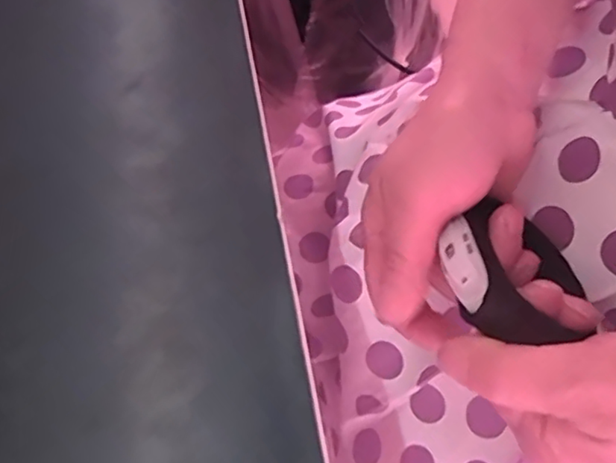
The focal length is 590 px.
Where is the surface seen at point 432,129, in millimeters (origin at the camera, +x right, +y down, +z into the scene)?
(50, -41, 232)

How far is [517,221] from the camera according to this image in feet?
0.770

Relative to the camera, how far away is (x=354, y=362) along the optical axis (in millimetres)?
353

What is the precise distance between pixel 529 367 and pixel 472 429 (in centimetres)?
13.9

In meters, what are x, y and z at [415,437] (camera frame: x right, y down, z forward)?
(0.061, 0.112, 0.352)

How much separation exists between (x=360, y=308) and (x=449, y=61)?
0.154 m

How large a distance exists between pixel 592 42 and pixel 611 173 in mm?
74

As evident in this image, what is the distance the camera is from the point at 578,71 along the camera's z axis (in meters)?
0.284

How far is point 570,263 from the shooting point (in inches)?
10.58

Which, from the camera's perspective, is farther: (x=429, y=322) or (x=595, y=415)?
(x=429, y=322)

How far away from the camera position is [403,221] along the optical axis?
0.756 feet

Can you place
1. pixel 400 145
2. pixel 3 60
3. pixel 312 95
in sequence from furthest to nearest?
pixel 312 95 > pixel 3 60 > pixel 400 145

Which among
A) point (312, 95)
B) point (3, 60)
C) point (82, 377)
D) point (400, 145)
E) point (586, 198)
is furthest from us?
point (312, 95)

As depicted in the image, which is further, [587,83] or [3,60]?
[3,60]

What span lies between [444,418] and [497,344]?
14.4cm

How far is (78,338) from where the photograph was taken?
19.42 inches

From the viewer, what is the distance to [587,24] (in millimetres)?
294

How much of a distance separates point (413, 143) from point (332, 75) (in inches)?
28.56

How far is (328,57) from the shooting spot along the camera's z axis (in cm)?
92.3

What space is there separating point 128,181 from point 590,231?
384 mm

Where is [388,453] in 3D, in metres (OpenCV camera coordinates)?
(0.047, 0.123, 0.359)

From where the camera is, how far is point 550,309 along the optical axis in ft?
0.741

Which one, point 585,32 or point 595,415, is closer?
point 595,415
